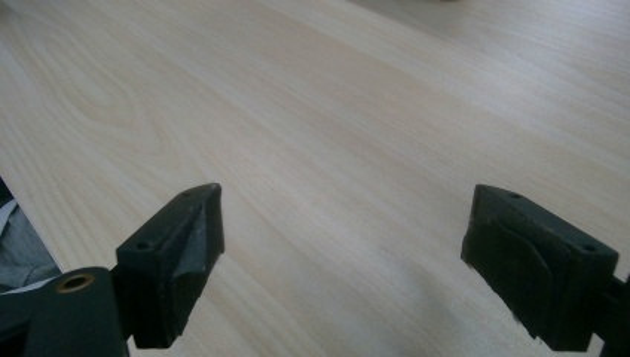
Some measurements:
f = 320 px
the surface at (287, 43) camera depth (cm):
21.1
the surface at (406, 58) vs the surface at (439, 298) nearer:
surface at (439, 298)
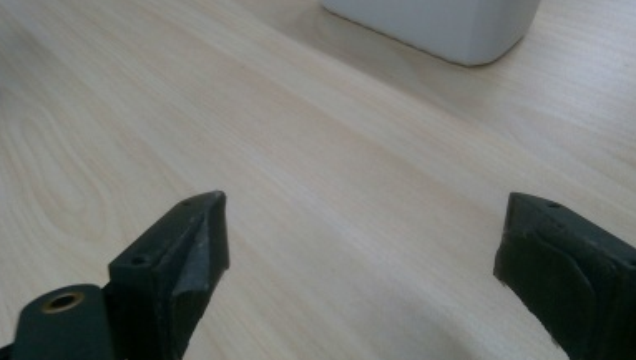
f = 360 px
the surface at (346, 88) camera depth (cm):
21.6
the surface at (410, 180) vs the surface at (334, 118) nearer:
surface at (410, 180)
